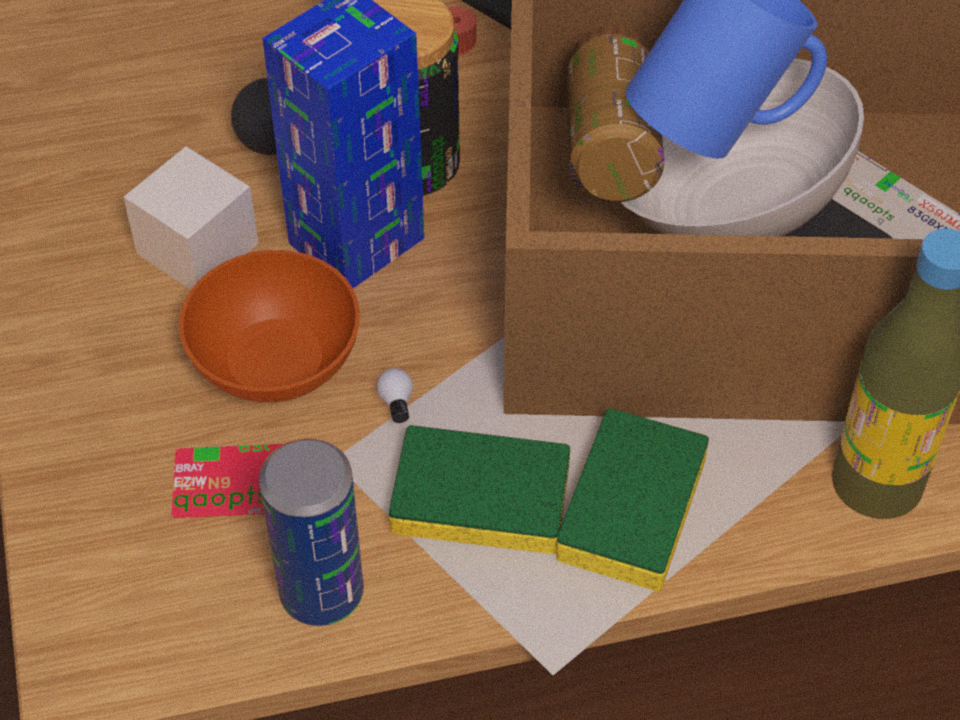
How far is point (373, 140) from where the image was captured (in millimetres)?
1201

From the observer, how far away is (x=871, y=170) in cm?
131.0

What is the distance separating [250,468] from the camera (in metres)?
1.201

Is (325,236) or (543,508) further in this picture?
(325,236)

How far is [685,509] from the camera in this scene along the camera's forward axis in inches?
45.27

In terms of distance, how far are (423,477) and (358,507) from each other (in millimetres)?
50

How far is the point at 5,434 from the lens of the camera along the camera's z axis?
1.219 metres

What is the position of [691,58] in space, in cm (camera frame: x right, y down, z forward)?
(13.2, -18.8, 114.7)

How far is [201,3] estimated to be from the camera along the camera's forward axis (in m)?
1.474

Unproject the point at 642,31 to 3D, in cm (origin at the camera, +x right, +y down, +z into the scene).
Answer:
(11.8, -23.9, 133.4)

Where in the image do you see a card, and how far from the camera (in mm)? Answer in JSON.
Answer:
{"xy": [218, 480], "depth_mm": 1195}

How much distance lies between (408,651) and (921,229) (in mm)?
469

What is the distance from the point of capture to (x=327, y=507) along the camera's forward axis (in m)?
1.028

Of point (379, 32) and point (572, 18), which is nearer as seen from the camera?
point (379, 32)

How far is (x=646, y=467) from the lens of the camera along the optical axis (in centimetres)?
116.8

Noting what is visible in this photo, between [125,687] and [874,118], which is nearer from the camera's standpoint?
[125,687]

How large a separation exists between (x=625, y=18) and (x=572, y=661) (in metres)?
0.783

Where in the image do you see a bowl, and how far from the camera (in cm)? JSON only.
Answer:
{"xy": [270, 325], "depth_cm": 126.9}

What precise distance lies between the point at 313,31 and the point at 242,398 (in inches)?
9.53
